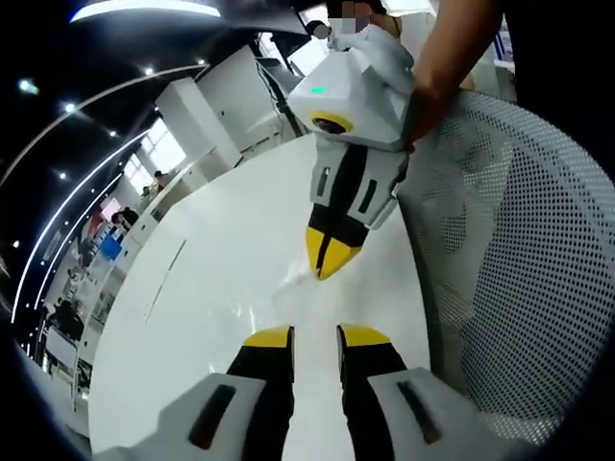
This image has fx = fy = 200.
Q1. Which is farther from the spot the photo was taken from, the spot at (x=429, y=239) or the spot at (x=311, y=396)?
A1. the spot at (x=429, y=239)

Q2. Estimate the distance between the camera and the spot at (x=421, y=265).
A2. 21.4 cm

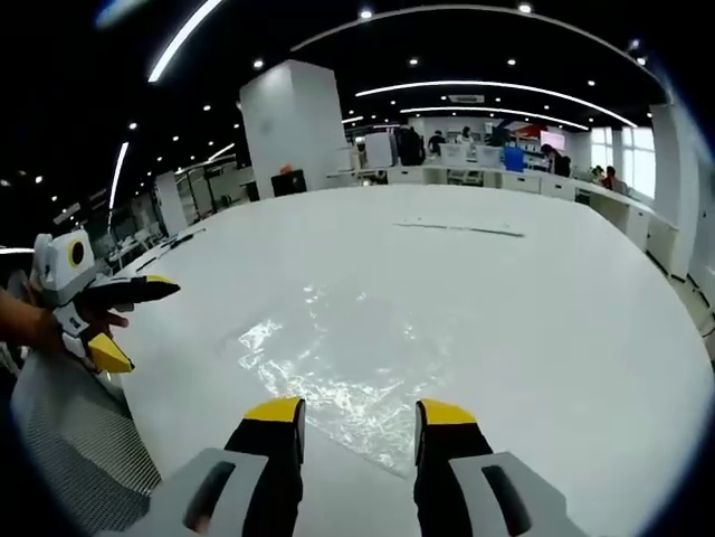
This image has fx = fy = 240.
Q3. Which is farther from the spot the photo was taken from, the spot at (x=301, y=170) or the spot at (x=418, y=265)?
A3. the spot at (x=301, y=170)

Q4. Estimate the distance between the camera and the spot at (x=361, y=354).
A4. 21.6 cm

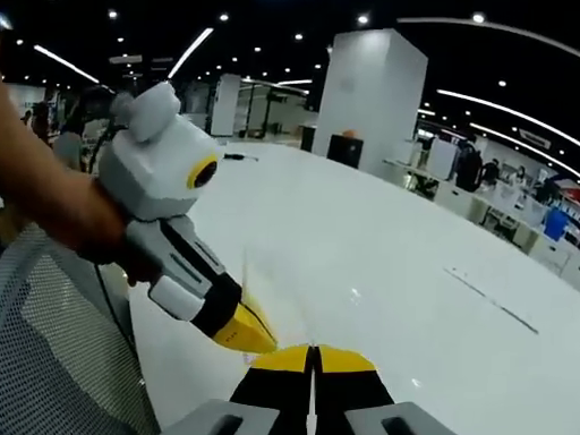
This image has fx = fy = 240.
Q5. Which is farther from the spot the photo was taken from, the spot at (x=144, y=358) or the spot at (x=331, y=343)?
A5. the spot at (x=331, y=343)

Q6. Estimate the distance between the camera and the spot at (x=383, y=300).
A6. 34.5 cm

